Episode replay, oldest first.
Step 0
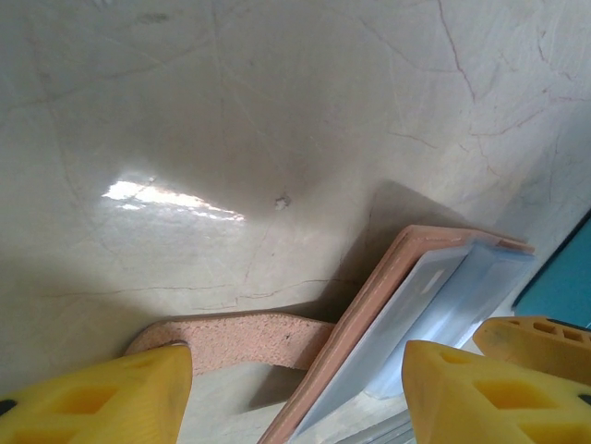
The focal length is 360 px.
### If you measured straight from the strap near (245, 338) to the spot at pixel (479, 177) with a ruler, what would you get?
9.8 cm

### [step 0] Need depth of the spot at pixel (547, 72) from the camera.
11.2 cm

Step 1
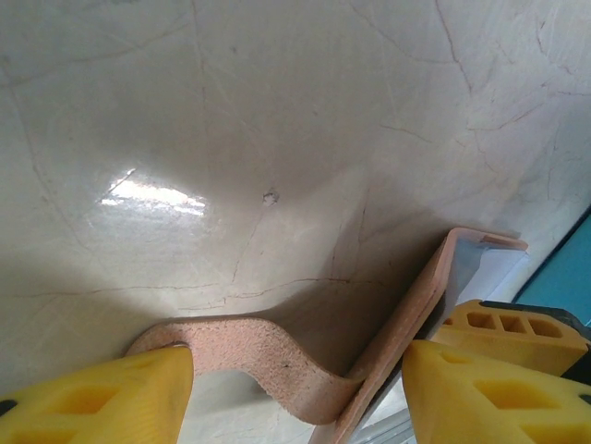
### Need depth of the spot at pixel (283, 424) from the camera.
17.5 cm

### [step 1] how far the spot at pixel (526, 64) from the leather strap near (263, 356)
11.5 cm

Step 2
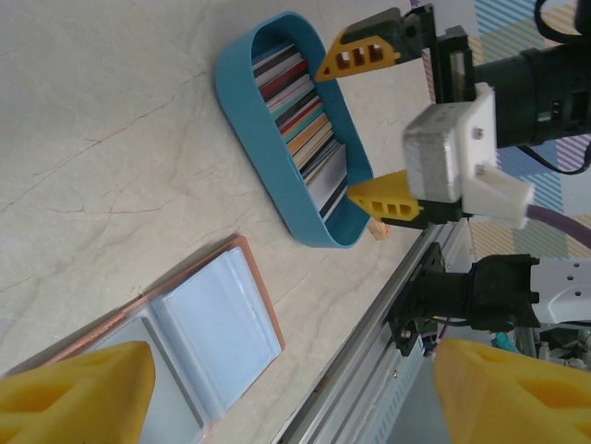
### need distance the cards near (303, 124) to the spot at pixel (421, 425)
46.0 cm

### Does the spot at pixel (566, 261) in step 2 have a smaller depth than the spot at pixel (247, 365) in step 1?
no

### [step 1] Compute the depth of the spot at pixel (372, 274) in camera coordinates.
13.0 cm

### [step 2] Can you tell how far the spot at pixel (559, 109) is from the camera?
21.0 cm

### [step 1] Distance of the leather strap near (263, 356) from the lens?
10.9 cm

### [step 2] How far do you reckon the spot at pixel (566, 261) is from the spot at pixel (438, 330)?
21.1 cm

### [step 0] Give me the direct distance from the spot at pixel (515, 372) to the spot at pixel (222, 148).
7.2 cm

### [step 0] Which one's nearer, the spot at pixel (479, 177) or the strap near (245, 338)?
the strap near (245, 338)

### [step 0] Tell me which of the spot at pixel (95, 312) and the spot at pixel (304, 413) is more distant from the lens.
the spot at pixel (304, 413)

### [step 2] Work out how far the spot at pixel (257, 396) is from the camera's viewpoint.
28.0 cm

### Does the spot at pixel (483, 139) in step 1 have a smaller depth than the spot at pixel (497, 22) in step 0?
no

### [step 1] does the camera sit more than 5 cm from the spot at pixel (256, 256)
yes

